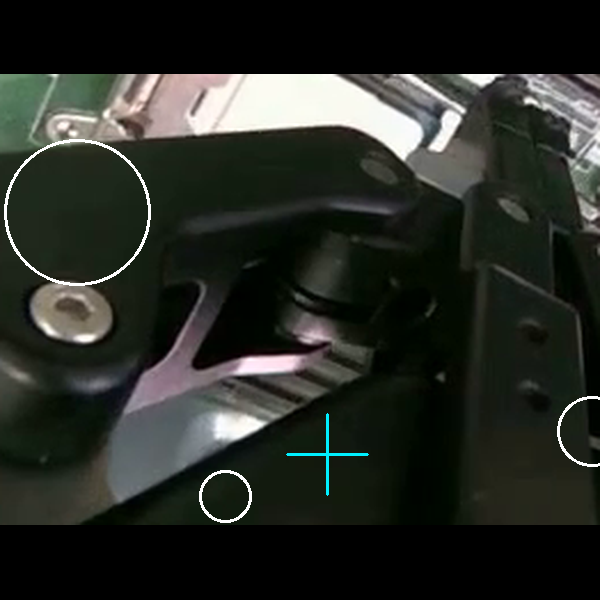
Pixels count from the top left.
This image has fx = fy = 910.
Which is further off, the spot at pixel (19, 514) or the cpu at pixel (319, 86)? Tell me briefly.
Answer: That would be the cpu at pixel (319, 86).
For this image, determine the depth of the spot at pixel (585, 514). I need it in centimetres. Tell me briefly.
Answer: 7.1cm from the camera.
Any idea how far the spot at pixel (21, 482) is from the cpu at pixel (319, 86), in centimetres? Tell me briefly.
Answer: Estimated: 12.7cm.
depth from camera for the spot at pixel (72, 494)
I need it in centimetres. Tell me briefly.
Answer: Close to 7.6cm.
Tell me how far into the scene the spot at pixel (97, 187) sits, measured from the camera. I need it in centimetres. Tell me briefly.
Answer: It's roughly 9.0cm from the lens.
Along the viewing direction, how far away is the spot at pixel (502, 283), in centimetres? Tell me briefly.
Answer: Roughly 9.5cm.
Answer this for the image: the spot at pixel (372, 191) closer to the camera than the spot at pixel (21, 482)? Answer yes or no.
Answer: No.
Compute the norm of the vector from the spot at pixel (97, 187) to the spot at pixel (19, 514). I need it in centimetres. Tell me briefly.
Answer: The distance is about 3.1cm.
